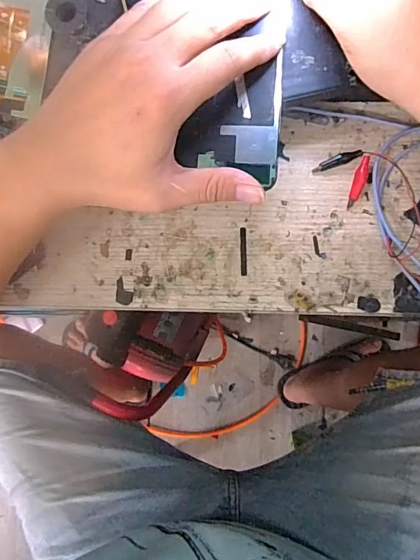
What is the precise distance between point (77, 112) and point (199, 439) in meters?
0.91

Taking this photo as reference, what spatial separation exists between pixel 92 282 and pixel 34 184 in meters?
0.09

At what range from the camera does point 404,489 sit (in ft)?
1.67

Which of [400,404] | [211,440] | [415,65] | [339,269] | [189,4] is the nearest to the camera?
[415,65]

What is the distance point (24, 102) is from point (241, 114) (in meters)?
0.16

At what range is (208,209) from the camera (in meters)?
0.34

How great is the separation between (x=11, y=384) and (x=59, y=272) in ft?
0.96

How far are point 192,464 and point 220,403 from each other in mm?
483

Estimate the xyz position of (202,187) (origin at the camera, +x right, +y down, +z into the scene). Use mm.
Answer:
(-5, -58, 277)

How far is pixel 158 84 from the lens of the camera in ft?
0.85

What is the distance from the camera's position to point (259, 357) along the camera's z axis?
1.06m

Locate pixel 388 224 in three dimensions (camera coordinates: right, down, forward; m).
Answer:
(0.130, -0.040, 0.324)

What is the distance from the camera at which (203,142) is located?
11.83 inches

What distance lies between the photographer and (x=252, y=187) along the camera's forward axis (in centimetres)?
27.4

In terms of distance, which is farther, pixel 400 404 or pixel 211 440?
pixel 211 440

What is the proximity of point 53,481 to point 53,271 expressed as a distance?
31.8cm

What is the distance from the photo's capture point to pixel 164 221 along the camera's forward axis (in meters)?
0.34

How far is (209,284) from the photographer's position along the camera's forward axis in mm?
336

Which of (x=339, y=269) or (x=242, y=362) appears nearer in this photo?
(x=339, y=269)

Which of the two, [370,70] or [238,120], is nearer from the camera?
[370,70]

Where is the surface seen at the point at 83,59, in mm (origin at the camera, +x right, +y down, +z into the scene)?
(-79, -138, 277)

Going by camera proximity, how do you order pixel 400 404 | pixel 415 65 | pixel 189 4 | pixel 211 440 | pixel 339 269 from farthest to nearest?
pixel 211 440 → pixel 400 404 → pixel 339 269 → pixel 189 4 → pixel 415 65

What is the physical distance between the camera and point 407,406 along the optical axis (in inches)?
22.00
